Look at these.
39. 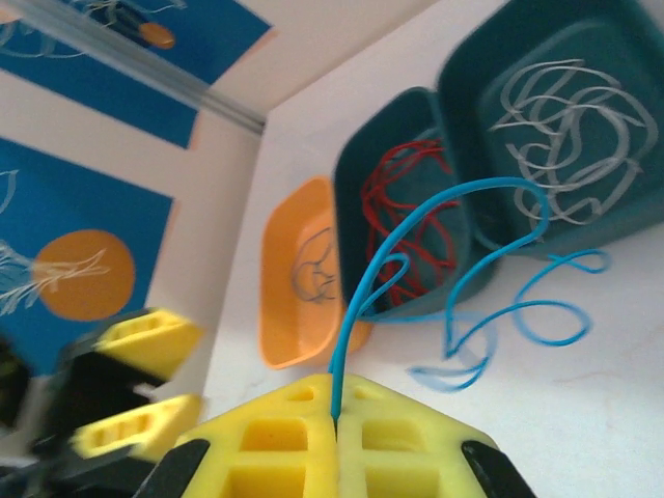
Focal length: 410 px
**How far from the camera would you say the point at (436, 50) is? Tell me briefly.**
53.4 cm or so.

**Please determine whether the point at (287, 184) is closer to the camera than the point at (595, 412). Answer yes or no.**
no

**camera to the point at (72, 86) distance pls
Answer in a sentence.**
The camera is 72.8 cm from the point at (72, 86).

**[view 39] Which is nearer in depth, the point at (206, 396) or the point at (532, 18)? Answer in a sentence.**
The point at (532, 18) is in front.

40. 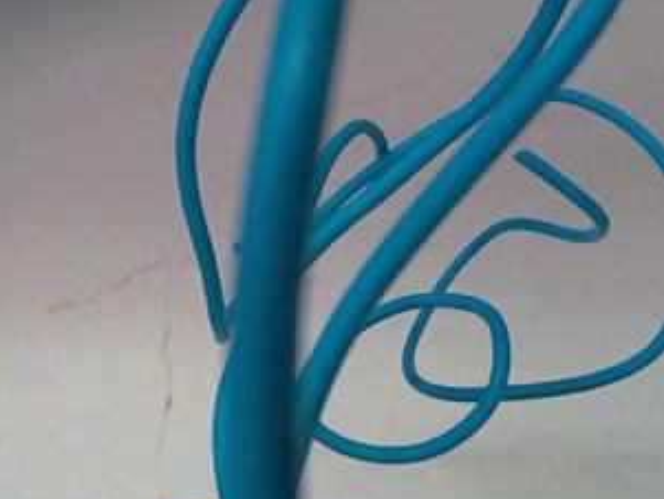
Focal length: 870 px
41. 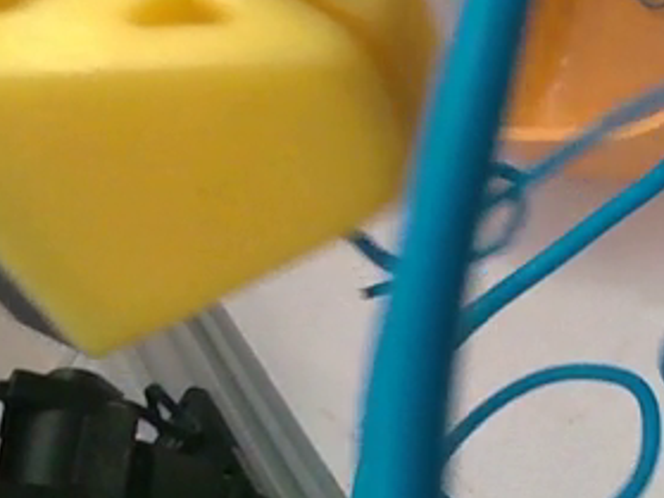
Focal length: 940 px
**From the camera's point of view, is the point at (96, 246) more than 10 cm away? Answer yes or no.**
no

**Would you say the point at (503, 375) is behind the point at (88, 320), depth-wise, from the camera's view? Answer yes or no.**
yes

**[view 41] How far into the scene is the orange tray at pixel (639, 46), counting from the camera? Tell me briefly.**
About 42.2 cm from the camera.

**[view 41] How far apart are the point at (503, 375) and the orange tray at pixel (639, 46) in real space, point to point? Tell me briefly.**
About 16.0 cm, straight-line.

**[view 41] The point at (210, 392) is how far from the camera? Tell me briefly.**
About 58.8 cm.

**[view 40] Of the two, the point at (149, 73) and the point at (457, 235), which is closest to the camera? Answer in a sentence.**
I'd say the point at (457, 235).

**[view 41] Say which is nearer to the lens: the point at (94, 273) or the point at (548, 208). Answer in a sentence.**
It's the point at (94, 273).

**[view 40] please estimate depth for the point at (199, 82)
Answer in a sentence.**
The point at (199, 82) sits about 22.1 cm away.

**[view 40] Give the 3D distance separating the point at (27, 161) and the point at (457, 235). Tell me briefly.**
Just about 12.3 cm.

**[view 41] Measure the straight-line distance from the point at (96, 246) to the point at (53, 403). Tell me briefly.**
39.8 cm

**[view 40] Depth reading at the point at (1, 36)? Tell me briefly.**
Somewhere near 25.3 cm.

